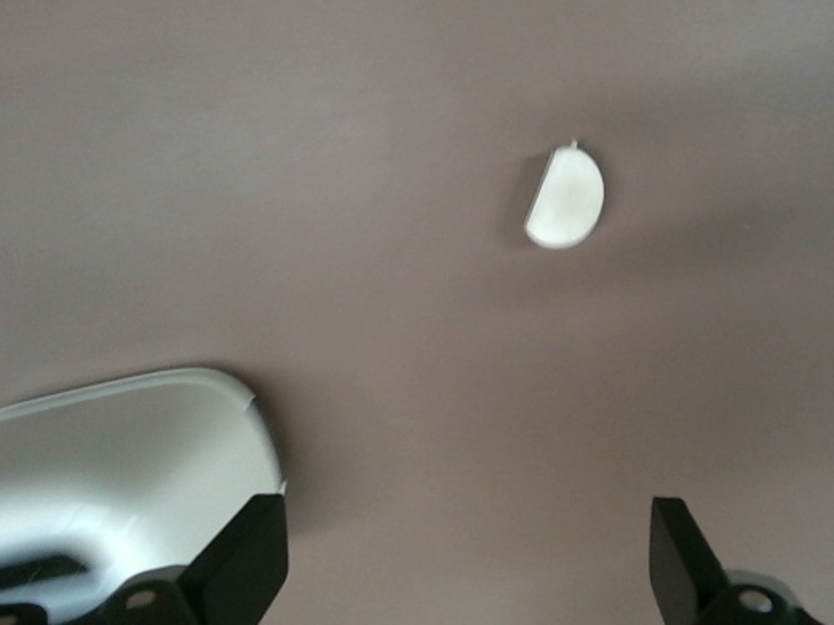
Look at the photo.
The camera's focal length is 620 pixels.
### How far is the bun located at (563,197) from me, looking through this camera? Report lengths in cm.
~38.5 centimeters

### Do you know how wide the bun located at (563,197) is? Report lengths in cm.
~4.3 centimeters

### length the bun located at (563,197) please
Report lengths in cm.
~6.4 centimeters

